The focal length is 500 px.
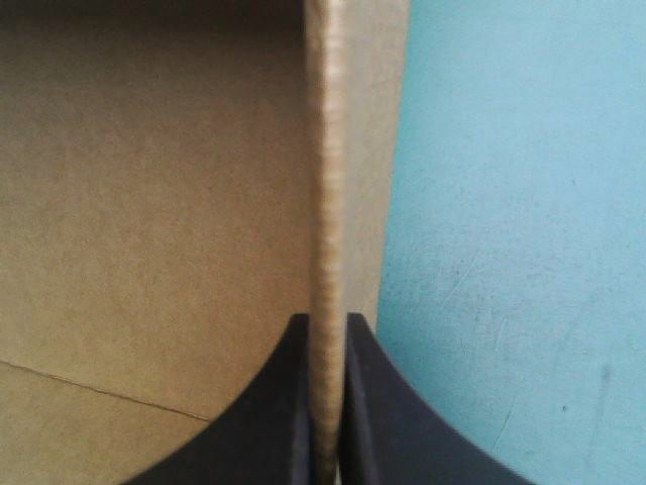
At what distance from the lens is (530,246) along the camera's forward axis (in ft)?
1.277

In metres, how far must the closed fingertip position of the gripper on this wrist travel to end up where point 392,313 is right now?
0.282

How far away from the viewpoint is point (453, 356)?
37.3 cm

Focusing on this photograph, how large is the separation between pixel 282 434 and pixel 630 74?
0.464m

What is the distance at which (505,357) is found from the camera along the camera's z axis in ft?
1.196

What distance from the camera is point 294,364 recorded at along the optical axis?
0.305 ft

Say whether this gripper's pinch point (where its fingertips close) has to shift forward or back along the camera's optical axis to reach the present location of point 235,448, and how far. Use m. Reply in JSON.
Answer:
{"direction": "back", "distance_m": 0.056}

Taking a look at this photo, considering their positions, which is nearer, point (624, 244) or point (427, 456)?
point (427, 456)

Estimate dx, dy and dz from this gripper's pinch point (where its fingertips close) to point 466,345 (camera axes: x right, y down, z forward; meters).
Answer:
(0.107, 0.062, 0.251)

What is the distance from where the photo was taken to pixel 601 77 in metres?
0.426

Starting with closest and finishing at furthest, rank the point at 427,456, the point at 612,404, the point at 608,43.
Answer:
1. the point at 427,456
2. the point at 612,404
3. the point at 608,43

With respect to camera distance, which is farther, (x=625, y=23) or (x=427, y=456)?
(x=625, y=23)

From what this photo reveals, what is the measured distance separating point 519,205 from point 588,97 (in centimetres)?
11.4

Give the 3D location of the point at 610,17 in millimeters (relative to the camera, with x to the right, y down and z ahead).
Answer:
(256, -179, 446)

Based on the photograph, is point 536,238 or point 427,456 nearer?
point 427,456

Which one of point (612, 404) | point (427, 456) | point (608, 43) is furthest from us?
point (608, 43)

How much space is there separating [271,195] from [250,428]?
0.376 ft

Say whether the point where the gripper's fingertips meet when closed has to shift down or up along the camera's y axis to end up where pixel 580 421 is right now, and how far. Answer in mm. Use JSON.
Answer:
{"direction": "down", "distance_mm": 104}

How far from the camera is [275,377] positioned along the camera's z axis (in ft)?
0.290

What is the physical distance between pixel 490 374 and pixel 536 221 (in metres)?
0.124

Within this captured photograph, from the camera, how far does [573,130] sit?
1.362 ft

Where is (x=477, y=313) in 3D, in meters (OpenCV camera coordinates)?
(0.118, 0.072, 0.380)

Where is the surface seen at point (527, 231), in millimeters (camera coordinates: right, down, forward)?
(161, 10, 394)

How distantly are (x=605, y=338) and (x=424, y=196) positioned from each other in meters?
0.168

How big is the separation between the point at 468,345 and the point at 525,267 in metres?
0.074

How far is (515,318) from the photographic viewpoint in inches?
14.67

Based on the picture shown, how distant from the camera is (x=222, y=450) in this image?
0.066 metres
